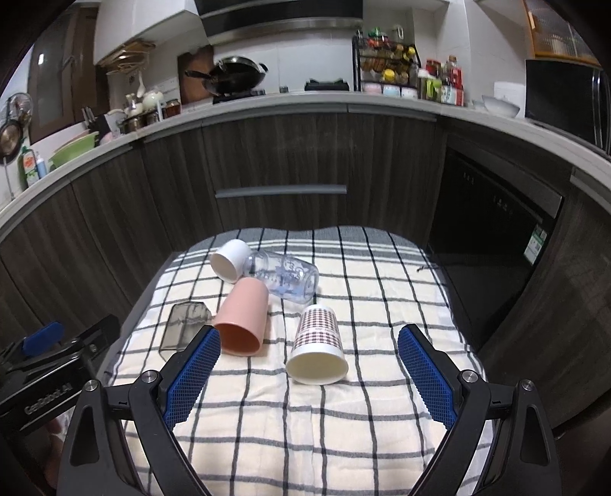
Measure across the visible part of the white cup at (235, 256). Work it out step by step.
Real size ≈ 8.4 cm
Endpoints: (216, 274), (248, 245)
Size in the image = √((248 − 216)² + (274 − 245)²) = 43 px
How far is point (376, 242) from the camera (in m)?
0.519
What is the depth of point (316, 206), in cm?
100.4
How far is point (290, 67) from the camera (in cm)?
103.5
